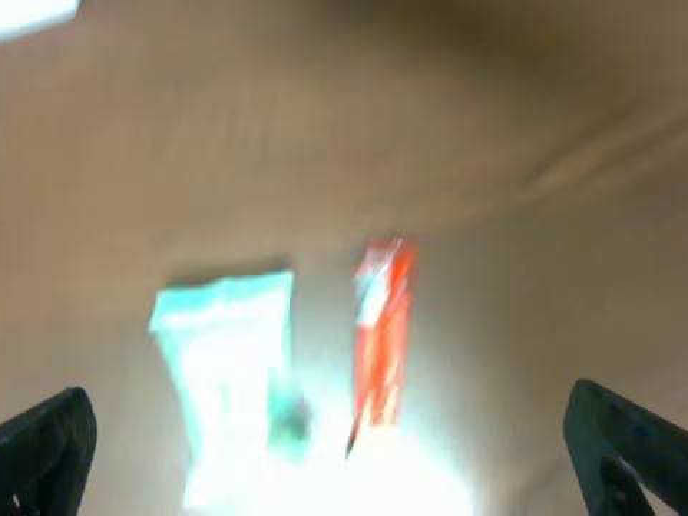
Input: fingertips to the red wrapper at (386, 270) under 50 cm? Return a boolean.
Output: true
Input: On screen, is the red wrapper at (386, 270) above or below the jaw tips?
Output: above
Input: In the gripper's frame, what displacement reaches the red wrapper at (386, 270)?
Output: 4.1 cm to the right, then 6.5 cm down, then 20.5 cm forward
